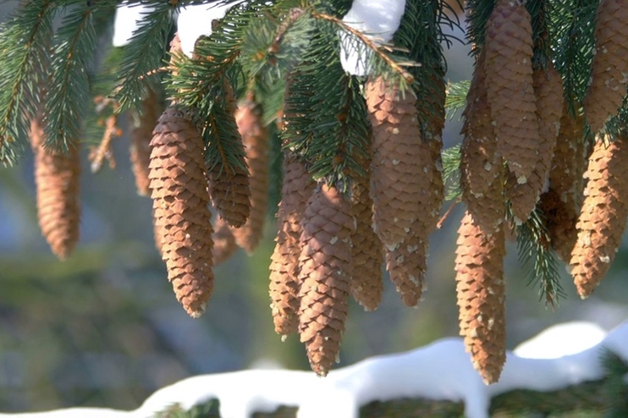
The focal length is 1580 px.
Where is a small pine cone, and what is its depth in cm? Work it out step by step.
Pixel: (181, 208)
Edges: (173, 106), (194, 316)
Size in the image = √((194 - 173)² + (316 - 106)²) = 211 px
Actual size ≈ 12.3 cm
Distance from the camera = focal length × actual size / size in the image = 1580 × 12.3 / 211 = 92.1 cm
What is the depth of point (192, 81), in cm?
93.2
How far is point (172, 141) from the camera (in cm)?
92.5
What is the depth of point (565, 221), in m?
0.989
